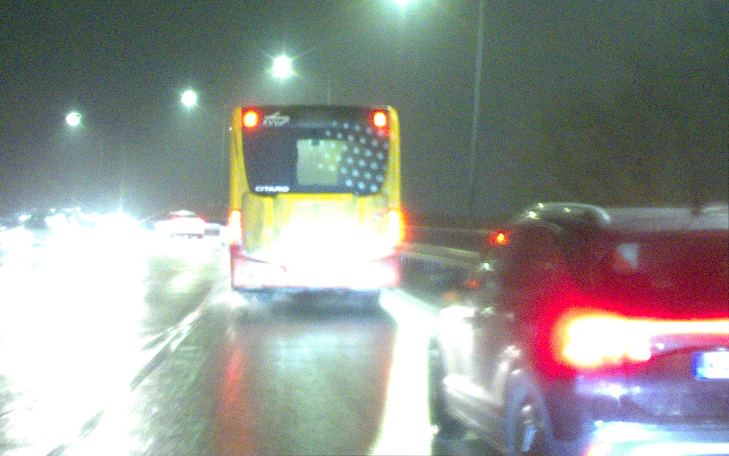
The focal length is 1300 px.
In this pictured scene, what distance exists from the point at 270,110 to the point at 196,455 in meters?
10.6

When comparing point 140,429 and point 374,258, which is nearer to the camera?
point 140,429

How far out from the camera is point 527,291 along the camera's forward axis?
7.04m

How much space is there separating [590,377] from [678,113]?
33825mm

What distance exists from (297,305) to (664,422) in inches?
537

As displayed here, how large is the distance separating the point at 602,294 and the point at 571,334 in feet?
1.32

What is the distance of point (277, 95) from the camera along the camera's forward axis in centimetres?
1823

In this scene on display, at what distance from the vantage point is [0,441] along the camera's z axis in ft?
29.0

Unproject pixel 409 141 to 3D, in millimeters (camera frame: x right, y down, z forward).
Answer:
(678, -1158, 18583)

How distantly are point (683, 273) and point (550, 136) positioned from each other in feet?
120

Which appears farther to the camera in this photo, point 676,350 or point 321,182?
point 321,182

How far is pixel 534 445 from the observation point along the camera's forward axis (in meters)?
5.94

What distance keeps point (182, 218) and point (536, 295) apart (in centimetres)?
6090

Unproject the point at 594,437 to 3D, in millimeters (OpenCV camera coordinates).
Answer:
(883, 805, 4939)

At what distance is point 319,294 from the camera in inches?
731

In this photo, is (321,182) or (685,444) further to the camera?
(321,182)

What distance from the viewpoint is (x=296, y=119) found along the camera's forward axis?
1844cm

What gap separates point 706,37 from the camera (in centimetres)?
4056

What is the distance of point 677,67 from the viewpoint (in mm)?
38393

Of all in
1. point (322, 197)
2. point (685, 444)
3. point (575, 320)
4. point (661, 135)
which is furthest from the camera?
point (661, 135)

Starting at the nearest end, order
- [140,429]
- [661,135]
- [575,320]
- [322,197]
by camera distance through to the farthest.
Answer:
[575,320] → [140,429] → [322,197] → [661,135]

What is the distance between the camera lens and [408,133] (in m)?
18.6

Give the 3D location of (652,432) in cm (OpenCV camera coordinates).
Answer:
(113, 81, 506)
